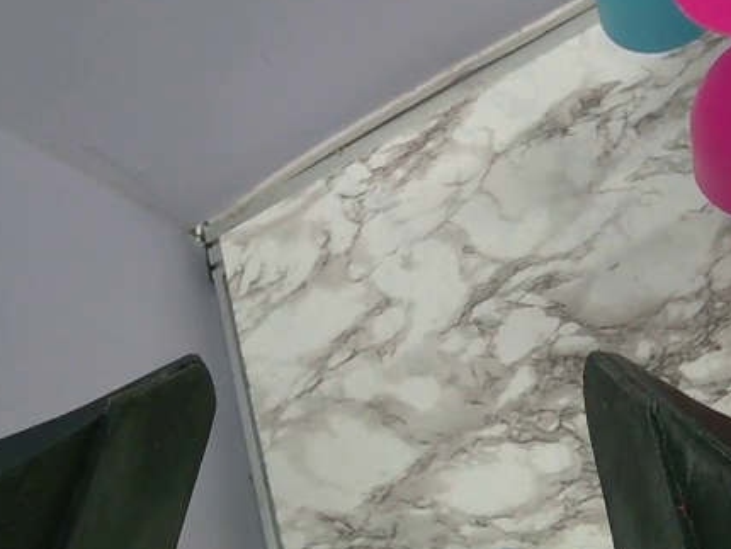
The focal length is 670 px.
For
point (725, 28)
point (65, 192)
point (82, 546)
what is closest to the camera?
point (82, 546)

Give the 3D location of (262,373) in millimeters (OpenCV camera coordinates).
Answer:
(-98, 95, 655)

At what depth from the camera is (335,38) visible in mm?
621

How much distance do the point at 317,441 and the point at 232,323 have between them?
0.554 feet

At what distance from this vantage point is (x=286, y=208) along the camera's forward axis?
717mm

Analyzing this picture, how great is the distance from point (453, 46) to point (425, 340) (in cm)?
29.8

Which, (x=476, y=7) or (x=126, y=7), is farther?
(x=476, y=7)

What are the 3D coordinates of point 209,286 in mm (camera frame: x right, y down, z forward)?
(-171, 13, 760)

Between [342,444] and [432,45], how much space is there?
1.282ft

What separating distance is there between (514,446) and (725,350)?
0.572 ft

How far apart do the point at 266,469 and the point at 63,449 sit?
0.55m

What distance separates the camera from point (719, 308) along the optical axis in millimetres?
477

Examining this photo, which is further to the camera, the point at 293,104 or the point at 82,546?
the point at 293,104

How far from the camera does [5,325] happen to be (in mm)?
507

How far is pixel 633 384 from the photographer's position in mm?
115

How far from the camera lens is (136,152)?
2.223ft

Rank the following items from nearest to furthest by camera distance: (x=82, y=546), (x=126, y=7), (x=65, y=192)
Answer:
(x=82, y=546), (x=126, y=7), (x=65, y=192)

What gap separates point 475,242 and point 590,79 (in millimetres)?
186

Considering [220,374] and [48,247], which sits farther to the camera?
[220,374]

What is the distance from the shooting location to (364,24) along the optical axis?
0.62 metres

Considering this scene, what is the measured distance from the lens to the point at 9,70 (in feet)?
1.86

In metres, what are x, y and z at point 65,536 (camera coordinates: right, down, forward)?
(-0.040, 0.035, 0.091)

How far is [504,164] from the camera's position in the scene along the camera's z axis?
610mm
